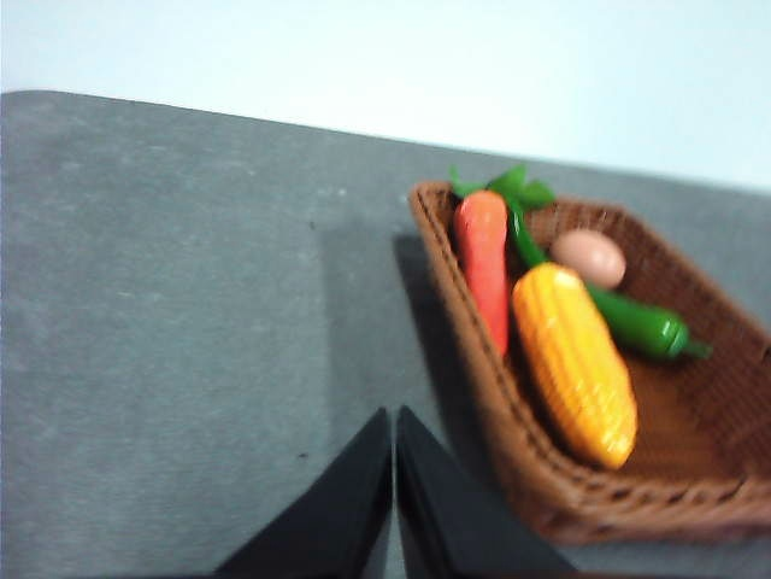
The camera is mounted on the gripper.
Operator: Quick check: width of the corn at pixel column 580, row 368?
Robot: around 5 centimeters
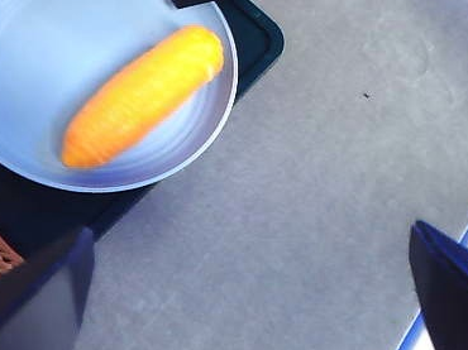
Operator: Quick check: width of the carrot at pixel column 149, row 89?
Robot: around 5 centimeters
